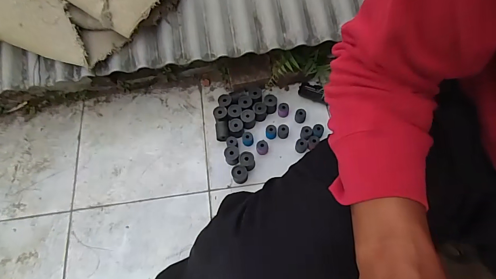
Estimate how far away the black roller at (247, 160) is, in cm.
88.7
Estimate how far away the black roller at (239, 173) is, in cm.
87.4
